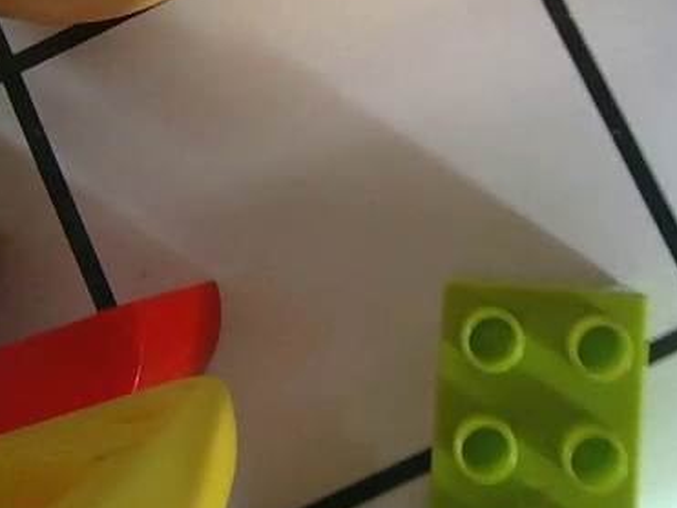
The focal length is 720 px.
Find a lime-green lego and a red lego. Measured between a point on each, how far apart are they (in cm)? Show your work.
Lime-green lego: at (537, 437), depth ≈ 10.9 cm
Red lego: at (41, 368), depth ≈ 10.1 cm
Offset in the image plane ≈ 7.2 cm
Depth offset = 10.9 − 10.1 = 0.8 cm
Total distance = √(offset in the image plane² + depth offset²) = √(7.2² + 0.8²) = 7.2 cm
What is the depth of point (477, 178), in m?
0.132
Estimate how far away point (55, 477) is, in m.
0.072
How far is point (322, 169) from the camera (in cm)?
13.4
